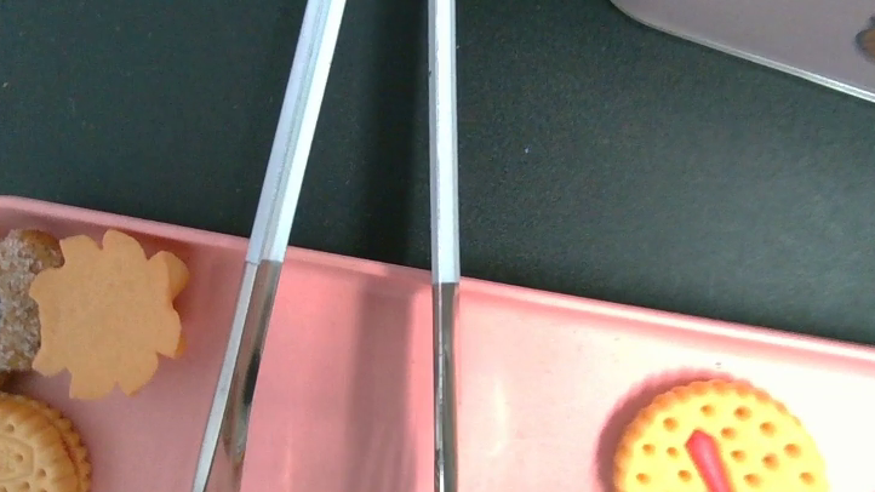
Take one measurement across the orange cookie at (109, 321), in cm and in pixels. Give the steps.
Actual size ≈ 4.0 cm
Opposite edges: (109, 230), (109, 390)
Apparent size = 390 − 230 = 160 px
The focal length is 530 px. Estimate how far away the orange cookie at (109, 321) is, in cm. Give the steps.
Distance from the camera = focal length × actual size ÷ apparent size = 530 × 4.0 ÷ 160 = 13.2 cm
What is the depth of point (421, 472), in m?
0.14
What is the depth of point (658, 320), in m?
0.12
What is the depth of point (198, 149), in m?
0.14
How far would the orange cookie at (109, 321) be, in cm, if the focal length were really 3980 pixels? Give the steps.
Distance from the camera = focal length × actual size ÷ apparent size = 3980 × 4.0 ÷ 160 = 99.5 cm
